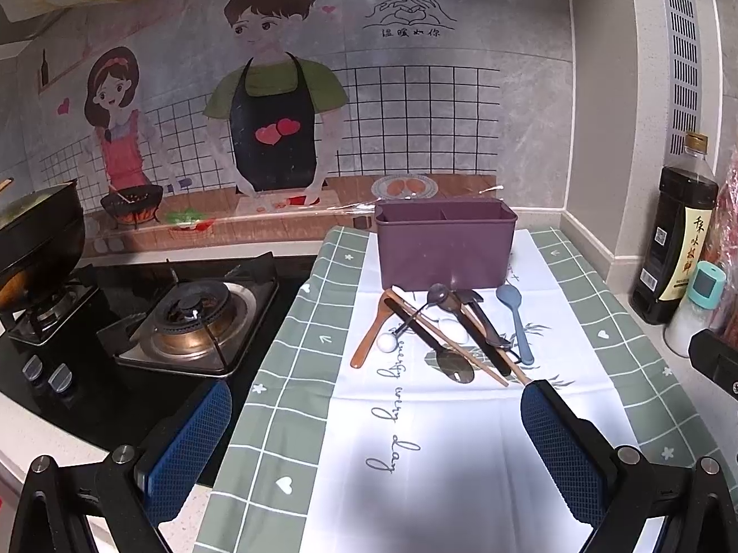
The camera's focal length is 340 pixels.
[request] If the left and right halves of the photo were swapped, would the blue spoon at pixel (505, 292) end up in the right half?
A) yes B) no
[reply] B
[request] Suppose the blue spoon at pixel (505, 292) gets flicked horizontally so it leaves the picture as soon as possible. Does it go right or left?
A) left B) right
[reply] B
